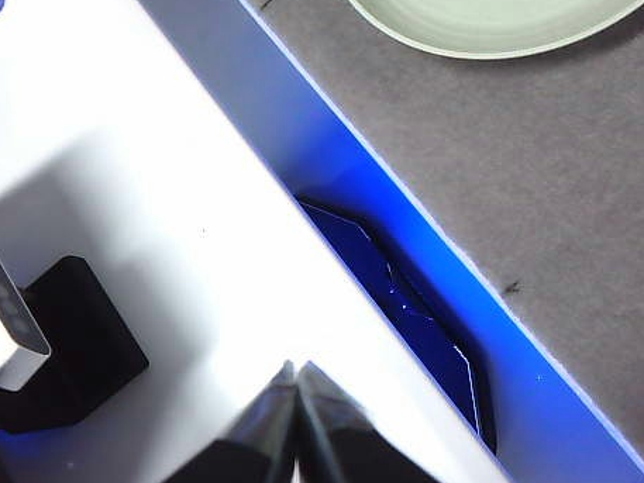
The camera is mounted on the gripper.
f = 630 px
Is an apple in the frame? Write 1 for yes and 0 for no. 0
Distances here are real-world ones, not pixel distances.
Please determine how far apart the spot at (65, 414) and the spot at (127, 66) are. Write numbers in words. twenty-two centimetres
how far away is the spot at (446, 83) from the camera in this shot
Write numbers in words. thirty-five centimetres
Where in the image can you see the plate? (457, 0)
